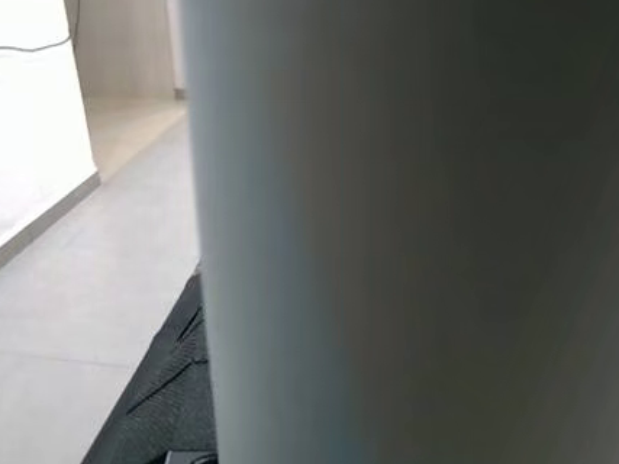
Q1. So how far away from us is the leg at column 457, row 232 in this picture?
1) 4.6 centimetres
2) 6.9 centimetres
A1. 1)

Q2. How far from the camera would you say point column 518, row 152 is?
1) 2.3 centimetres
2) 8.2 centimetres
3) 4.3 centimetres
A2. 3)

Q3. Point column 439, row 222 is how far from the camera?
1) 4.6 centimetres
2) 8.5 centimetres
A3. 1)

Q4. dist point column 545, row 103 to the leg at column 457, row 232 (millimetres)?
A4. 12 millimetres.

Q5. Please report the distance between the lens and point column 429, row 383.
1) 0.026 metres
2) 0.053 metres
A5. 2)

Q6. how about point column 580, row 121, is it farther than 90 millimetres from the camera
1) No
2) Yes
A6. 1)

